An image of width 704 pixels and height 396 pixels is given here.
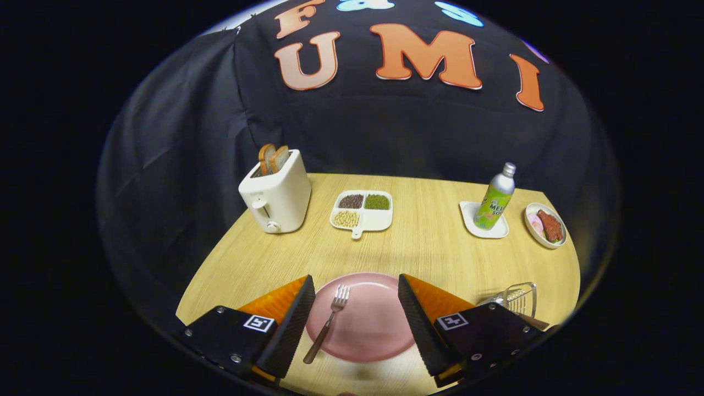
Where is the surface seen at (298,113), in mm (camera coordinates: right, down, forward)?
(-247, -450, 651)

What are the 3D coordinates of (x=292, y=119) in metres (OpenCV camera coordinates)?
(-0.286, -0.437, 0.682)

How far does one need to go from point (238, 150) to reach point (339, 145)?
49.8cm

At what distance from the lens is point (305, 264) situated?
14.34 inches

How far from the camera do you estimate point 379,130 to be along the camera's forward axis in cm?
62.5

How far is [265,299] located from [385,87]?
0.681 metres

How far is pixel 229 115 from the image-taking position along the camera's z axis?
0.577 meters

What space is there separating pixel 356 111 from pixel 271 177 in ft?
1.437

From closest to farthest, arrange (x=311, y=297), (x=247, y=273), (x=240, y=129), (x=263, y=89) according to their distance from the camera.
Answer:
(x=311, y=297) → (x=247, y=273) → (x=263, y=89) → (x=240, y=129)

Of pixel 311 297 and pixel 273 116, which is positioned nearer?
pixel 311 297

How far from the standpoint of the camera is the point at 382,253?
377 mm

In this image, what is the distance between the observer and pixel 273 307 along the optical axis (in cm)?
8.4

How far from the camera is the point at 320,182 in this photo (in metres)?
0.666

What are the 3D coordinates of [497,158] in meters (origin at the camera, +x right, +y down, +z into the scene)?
(0.563, -0.214, 0.536)

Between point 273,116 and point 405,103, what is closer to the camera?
point 405,103

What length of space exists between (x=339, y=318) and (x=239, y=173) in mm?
849

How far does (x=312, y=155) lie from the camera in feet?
2.660

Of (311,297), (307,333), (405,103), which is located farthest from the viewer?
(405,103)

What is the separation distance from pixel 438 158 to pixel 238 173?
915 millimetres

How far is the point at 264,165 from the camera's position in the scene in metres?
0.388

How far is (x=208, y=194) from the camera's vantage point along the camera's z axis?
0.655 meters

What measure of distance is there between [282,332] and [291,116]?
2.758 ft

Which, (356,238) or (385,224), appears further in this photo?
(385,224)
